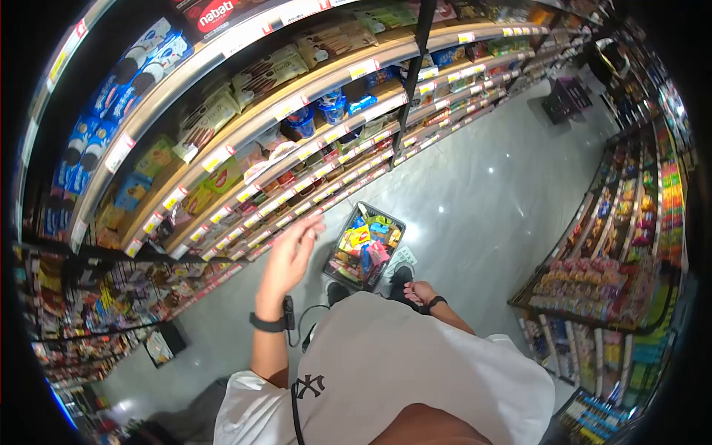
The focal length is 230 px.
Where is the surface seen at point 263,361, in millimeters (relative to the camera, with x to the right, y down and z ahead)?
(-168, 253, 331)

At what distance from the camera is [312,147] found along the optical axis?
76.6 cm

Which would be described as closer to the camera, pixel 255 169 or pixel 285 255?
pixel 285 255

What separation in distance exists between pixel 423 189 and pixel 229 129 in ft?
4.62

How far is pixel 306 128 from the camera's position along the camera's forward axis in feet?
2.22

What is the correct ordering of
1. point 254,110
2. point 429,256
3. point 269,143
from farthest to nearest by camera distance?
point 429,256 → point 269,143 → point 254,110

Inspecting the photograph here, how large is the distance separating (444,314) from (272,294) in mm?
458

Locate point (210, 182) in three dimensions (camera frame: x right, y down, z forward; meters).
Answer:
(-0.513, -0.140, 0.674)

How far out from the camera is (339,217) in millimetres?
1589

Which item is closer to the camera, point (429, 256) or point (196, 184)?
point (196, 184)

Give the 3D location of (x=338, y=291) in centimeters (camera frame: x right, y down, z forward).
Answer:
(-12.3, 47.0, 149.2)

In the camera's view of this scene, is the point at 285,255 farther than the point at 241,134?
No

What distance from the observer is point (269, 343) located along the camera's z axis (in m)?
0.34

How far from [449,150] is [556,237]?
47.86 inches

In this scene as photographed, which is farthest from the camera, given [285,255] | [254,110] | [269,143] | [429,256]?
[429,256]

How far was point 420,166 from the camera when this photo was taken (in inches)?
64.23

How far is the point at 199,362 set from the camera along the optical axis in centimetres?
144.0

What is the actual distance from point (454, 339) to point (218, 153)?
669 mm

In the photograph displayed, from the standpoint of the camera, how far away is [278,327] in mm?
356

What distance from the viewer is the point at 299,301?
147.4 centimetres

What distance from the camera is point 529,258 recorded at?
4.910 ft

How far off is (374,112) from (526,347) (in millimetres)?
2085

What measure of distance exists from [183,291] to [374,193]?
5.533ft
